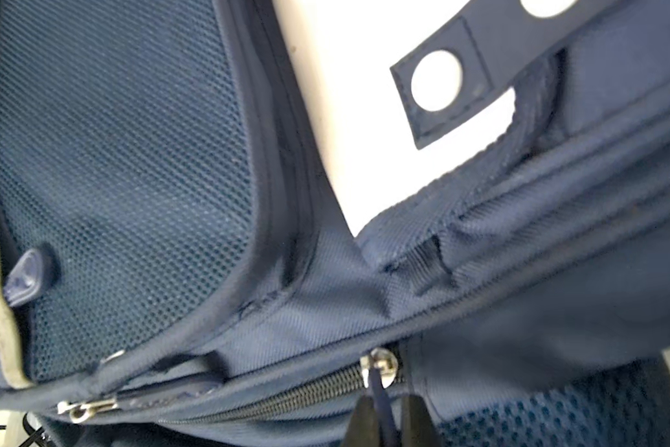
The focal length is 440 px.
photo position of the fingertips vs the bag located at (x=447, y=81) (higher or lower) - lower
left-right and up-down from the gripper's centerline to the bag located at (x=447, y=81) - right: 1.3 cm, then up: 5.8 cm
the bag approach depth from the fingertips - 3.8 cm
